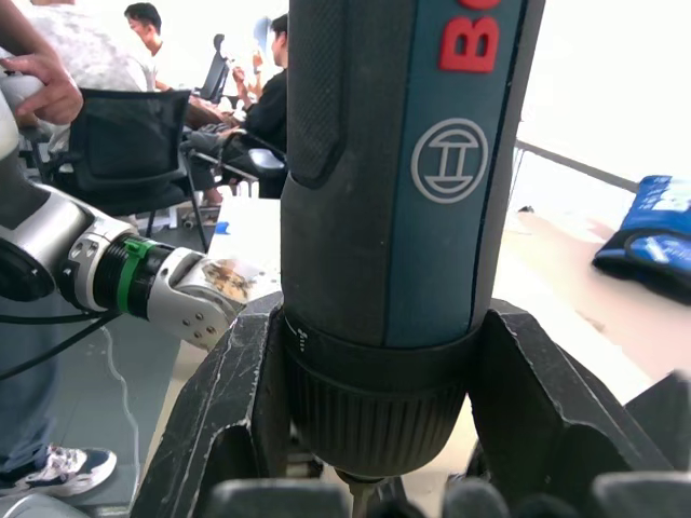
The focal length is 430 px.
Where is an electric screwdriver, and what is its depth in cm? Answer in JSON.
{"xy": [406, 91], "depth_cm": 5.7}
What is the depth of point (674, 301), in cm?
51.6
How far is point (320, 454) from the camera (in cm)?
8.6
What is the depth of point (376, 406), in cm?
7.5
